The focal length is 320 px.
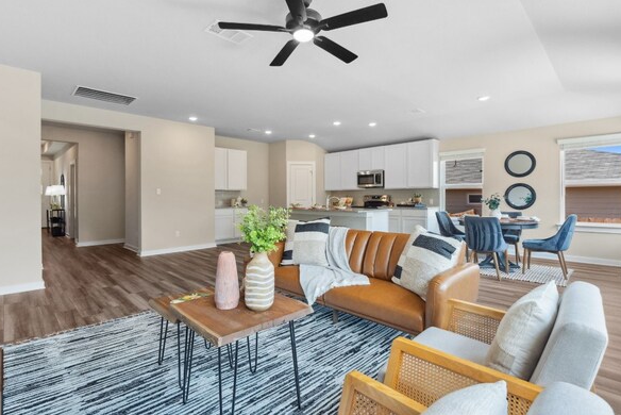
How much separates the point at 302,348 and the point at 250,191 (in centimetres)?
627

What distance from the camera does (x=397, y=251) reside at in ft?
9.62

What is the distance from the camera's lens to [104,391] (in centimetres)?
195

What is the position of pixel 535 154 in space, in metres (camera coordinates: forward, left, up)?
(5.90, -4.17, 0.98)

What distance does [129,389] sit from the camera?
195 cm

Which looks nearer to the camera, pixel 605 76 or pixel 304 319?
pixel 304 319

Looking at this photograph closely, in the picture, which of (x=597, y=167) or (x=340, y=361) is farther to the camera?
(x=597, y=167)

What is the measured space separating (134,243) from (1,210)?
2922 mm

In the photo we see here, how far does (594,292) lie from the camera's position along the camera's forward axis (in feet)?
4.45

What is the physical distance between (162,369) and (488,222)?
4318mm

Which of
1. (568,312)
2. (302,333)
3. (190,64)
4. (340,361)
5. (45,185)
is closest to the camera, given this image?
(568,312)

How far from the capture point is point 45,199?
10433 mm

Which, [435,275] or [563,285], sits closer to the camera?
[435,275]

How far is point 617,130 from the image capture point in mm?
5150

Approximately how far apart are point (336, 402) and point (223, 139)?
6969mm

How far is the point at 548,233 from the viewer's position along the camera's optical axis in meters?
5.86

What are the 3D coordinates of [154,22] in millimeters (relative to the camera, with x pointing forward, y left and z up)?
(2776, 1387, 1643)

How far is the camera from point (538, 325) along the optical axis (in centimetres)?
119

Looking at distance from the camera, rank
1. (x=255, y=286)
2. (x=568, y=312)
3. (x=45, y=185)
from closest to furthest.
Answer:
(x=568, y=312) < (x=255, y=286) < (x=45, y=185)

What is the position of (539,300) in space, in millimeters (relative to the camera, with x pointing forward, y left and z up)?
(1252, -893, -361)

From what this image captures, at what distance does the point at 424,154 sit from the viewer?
689 cm

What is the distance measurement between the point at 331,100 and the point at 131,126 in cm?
368

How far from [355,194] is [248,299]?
6.98m
